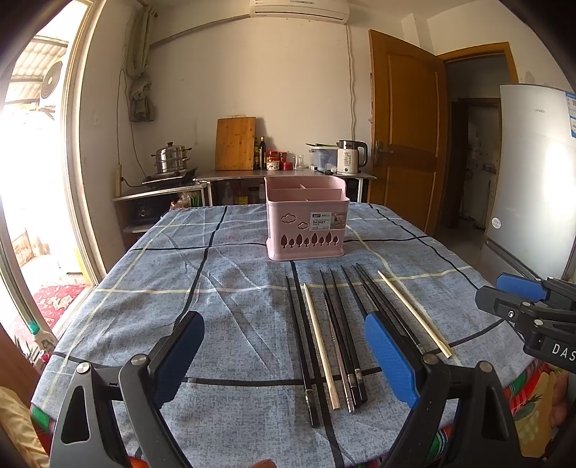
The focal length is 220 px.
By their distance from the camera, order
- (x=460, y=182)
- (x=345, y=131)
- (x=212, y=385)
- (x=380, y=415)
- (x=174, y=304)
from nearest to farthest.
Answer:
(x=380, y=415) < (x=212, y=385) < (x=174, y=304) < (x=345, y=131) < (x=460, y=182)

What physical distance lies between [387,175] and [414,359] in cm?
169.6

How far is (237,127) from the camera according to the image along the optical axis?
4.925 ft

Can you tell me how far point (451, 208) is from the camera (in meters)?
2.50

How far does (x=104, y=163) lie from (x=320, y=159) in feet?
5.08

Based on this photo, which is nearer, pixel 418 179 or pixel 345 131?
pixel 418 179

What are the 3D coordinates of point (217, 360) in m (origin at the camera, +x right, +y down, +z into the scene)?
(-0.072, 0.115, 0.207)

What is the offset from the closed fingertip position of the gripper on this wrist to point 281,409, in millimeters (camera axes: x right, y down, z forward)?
(-3, 105, 30)

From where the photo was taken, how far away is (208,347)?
221 millimetres

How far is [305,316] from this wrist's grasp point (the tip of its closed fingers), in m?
0.15

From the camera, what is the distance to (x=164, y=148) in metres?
1.25

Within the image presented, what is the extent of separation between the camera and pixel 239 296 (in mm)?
306

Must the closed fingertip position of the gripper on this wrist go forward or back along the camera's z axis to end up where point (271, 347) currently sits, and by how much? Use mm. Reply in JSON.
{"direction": "forward", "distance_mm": 98}

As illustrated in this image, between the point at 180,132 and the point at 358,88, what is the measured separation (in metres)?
1.55

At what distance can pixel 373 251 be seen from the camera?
0.43 metres

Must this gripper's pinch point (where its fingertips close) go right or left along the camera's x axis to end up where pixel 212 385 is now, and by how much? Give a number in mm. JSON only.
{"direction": "left", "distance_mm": 71}

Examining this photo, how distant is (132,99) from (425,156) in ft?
7.94

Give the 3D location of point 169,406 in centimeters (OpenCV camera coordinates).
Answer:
(-10.9, 14.5, 14.8)

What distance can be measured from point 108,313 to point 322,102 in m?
1.91

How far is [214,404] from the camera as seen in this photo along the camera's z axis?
0.525 feet

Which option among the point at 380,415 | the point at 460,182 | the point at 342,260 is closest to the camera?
the point at 380,415

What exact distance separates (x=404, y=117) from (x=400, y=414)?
1797 millimetres

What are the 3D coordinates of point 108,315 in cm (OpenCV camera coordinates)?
(-26.6, 9.5, 24.4)

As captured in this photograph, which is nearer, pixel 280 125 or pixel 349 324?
pixel 349 324

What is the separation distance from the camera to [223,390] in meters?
0.17

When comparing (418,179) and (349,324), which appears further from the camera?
(418,179)

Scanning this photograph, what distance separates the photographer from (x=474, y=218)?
267.0 centimetres
